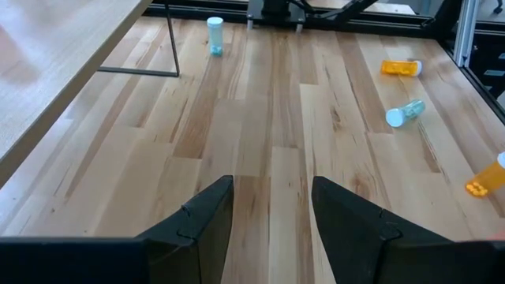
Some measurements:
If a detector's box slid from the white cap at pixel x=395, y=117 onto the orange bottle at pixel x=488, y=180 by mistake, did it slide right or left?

right

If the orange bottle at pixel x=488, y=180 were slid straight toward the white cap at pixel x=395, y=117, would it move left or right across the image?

left

